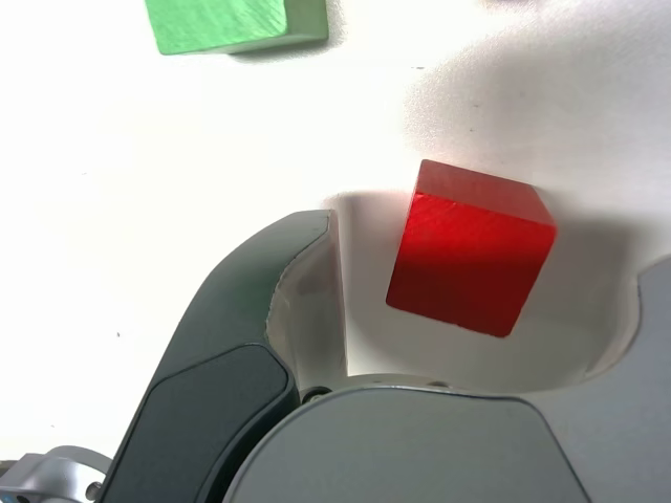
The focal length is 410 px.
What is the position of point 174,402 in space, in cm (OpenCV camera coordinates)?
(-2.6, 2.5, 6.8)

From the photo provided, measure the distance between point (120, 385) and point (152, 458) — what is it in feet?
0.749

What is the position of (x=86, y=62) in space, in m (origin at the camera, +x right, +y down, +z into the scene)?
(-0.100, -0.077, 0.164)

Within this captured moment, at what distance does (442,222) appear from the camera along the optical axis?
0.110 m

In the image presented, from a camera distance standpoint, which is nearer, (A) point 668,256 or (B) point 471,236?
(B) point 471,236

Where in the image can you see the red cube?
(469,246)

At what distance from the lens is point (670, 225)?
13.7cm

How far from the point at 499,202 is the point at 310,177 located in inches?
2.96

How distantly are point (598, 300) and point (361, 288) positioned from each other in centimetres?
9.2

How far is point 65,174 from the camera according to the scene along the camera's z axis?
192mm

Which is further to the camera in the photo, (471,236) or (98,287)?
(98,287)

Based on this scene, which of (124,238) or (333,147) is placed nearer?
(333,147)

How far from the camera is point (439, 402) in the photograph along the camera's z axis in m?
0.059

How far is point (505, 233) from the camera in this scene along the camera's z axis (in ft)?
0.349

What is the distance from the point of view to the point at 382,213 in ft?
0.530

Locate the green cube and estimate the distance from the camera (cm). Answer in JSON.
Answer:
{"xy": [224, 24], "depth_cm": 10.7}

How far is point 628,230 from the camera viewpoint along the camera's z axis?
14.1cm

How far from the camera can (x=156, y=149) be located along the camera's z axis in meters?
0.174

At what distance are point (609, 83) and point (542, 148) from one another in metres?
0.025
